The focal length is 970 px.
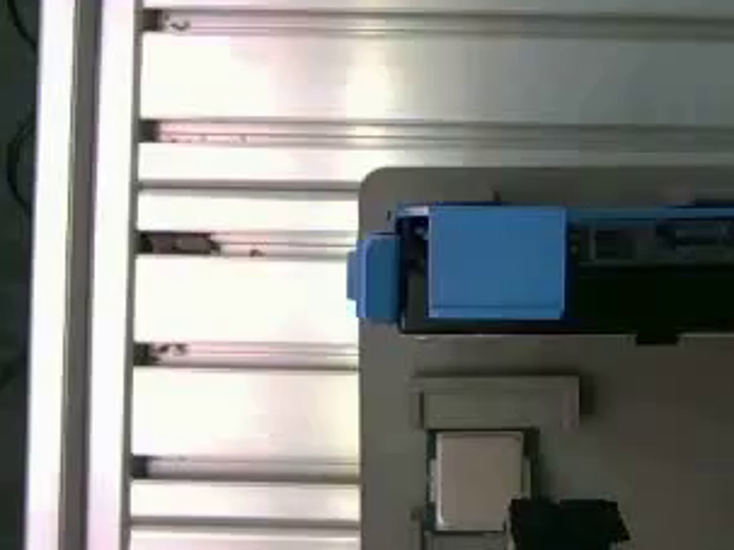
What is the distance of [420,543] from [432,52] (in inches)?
6.67

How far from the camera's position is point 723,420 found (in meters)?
0.326

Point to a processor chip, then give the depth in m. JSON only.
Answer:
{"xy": [478, 476], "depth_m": 0.330}

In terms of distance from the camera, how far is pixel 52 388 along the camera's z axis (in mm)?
364

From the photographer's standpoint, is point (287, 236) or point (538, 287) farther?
point (287, 236)

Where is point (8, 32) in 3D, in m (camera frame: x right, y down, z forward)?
(-0.443, -0.304, 1.236)

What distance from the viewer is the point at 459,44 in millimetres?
338

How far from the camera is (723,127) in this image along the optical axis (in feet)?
1.072

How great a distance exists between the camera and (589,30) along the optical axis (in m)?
0.332

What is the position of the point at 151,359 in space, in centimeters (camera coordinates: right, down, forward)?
(-7.7, 3.0, 36.6)

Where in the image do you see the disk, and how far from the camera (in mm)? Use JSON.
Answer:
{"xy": [660, 265], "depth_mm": 182}

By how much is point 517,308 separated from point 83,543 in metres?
0.247

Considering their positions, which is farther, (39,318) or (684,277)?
(39,318)

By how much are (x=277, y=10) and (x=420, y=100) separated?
61mm

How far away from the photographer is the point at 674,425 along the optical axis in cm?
32.8

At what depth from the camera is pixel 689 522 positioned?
32.9 cm

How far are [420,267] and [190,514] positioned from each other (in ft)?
0.683

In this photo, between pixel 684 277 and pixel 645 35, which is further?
pixel 645 35

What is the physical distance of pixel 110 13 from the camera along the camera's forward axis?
1.160 feet
